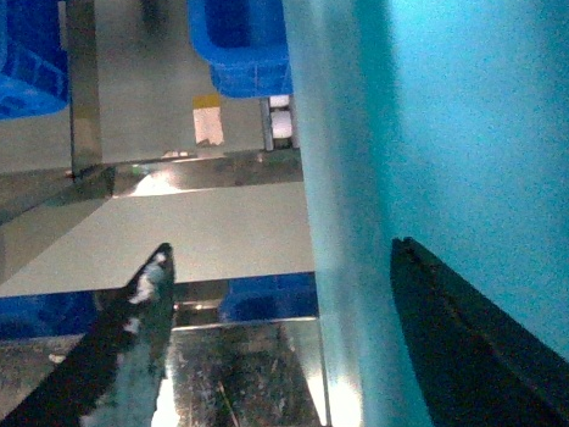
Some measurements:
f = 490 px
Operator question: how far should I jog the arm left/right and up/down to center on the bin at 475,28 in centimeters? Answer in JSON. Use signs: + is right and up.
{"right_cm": 6.8, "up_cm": 2.3}
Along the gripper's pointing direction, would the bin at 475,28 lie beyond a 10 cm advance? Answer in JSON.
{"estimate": false}
